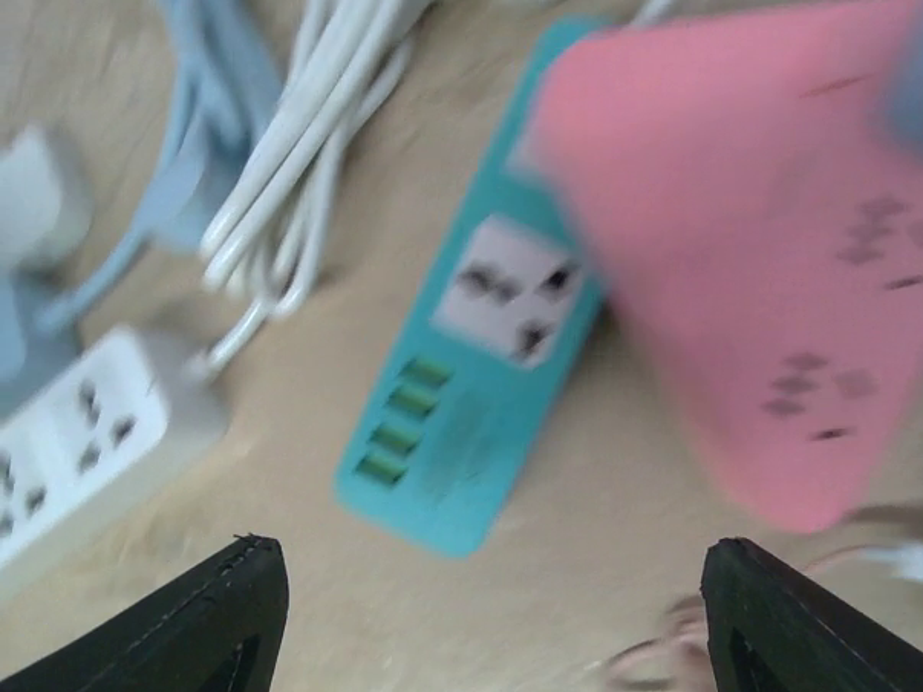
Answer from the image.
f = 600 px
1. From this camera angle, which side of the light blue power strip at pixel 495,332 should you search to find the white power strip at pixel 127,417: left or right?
left
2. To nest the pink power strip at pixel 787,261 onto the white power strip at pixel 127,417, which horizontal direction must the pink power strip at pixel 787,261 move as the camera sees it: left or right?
left
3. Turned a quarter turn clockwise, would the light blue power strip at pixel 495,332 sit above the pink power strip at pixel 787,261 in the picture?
yes
